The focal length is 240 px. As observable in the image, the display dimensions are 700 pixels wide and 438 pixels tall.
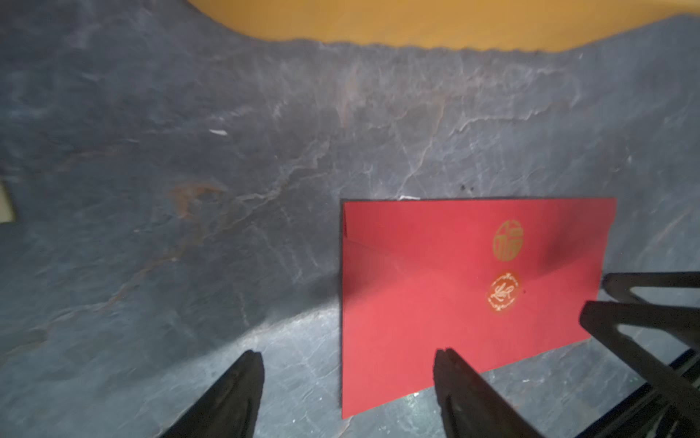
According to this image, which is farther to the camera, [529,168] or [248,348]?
[529,168]

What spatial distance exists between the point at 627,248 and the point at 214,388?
0.313 metres

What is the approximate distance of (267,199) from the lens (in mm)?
105

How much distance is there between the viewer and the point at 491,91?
13.3 cm

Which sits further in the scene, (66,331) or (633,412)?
(633,412)

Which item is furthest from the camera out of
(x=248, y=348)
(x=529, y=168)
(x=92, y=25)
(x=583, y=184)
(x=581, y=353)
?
(x=581, y=353)

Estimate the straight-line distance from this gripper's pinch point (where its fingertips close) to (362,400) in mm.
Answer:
66

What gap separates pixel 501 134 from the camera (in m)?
0.141

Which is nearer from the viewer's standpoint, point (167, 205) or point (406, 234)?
point (167, 205)

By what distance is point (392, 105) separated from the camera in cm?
11.6

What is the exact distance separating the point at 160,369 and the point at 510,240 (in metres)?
0.198

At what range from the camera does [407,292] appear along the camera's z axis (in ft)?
0.453

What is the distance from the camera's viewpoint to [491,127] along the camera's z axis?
138mm

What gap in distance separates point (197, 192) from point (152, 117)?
1.09 inches

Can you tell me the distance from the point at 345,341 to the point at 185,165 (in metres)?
0.107

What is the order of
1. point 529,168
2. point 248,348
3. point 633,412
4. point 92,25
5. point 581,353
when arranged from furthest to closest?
point 633,412, point 581,353, point 529,168, point 248,348, point 92,25

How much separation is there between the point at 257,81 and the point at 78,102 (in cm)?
5.7

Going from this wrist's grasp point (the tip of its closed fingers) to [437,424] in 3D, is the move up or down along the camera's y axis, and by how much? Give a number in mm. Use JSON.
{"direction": "down", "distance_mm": 80}

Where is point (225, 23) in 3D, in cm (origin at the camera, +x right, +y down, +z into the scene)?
(-4.4, -6.6, 8.8)

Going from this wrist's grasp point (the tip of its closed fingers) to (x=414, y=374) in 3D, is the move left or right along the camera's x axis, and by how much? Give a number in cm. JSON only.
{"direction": "right", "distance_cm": 4.1}

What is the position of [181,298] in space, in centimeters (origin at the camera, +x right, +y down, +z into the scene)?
(-6.8, 3.0, 10.0)

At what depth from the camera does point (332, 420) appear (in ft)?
0.447

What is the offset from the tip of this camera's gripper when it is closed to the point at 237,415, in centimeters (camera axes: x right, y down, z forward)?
(-3.5, 0.8, -1.7)

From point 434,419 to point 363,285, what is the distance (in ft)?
0.369

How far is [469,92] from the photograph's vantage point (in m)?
0.129

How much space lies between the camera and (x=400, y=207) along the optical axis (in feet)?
0.416

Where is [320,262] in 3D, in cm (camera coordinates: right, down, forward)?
(-1.3, 1.9, 11.8)
